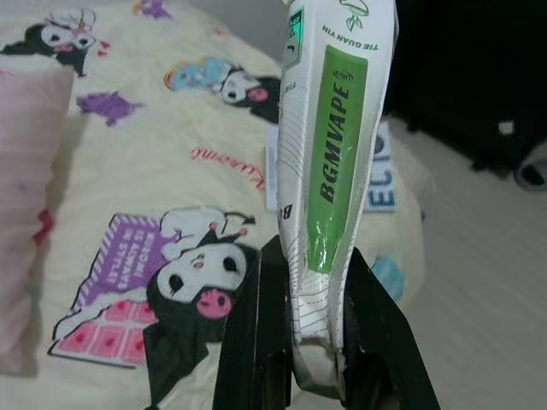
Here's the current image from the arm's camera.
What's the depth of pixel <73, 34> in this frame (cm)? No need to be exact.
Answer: 82 cm.
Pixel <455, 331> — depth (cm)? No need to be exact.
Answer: 87 cm.
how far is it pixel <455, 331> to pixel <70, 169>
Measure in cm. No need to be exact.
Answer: 92 cm.
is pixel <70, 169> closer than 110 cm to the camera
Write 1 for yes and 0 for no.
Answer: 1
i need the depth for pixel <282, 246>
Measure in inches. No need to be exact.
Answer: 3 in.
